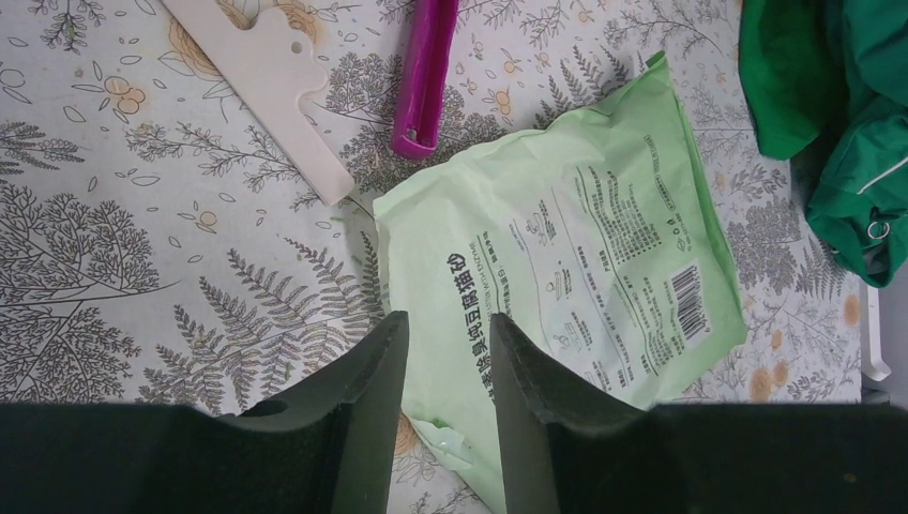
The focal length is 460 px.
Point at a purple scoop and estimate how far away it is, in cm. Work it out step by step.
Position in the image: (414, 139)
Endpoints: (404, 74), (444, 81)
Apparent size = √((444 − 404)² + (81 − 74)²) = 41 px
Real size ≈ 2.3 cm
Distance from the camera = focal length × real size / apparent size = 460 × 2.3 / 41 = 25.8 cm
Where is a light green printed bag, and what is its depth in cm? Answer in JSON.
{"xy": [556, 230], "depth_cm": 32.4}
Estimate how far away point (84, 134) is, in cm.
20.9
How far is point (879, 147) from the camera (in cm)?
43.6
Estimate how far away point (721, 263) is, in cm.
38.2
